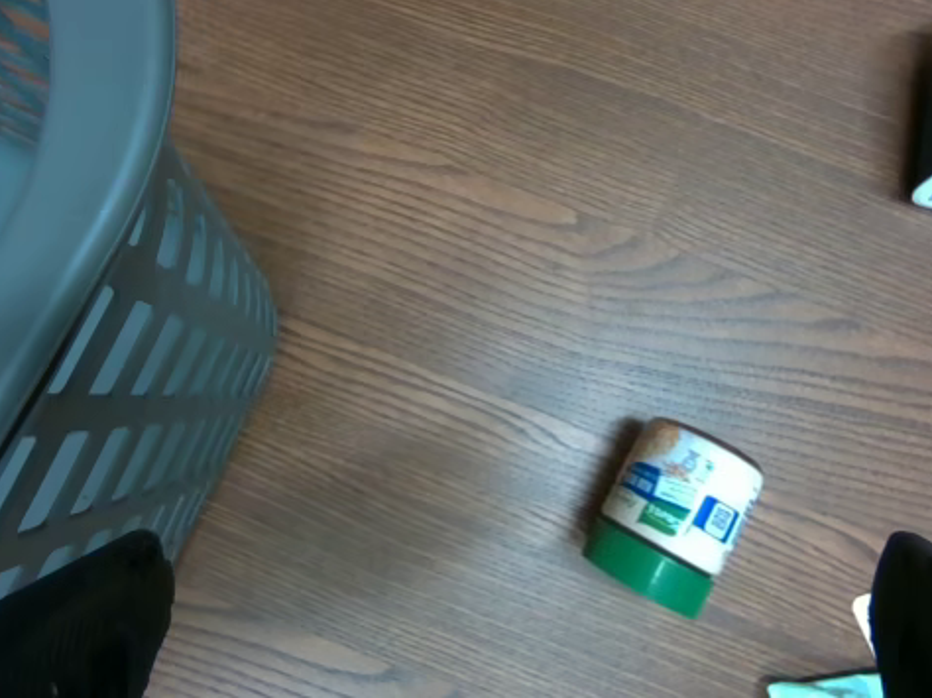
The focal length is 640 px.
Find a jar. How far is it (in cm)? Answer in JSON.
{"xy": [677, 512], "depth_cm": 30.8}
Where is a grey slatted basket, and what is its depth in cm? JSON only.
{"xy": [18, 286], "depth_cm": 9.6}
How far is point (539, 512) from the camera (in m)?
0.37
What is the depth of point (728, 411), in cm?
38.1
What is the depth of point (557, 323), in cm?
38.1
